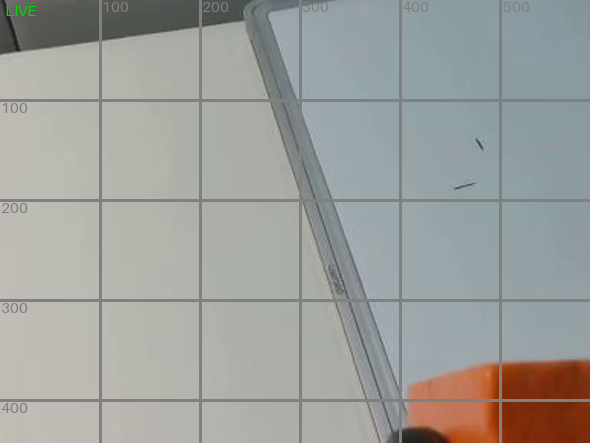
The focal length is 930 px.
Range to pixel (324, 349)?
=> roughly 0.515 m
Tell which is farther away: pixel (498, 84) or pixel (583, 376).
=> pixel (498, 84)
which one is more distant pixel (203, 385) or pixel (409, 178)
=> pixel (409, 178)
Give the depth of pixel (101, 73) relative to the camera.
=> roughly 0.692 m
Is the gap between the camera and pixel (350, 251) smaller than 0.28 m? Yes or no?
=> no
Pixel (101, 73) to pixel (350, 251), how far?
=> roughly 0.256 m
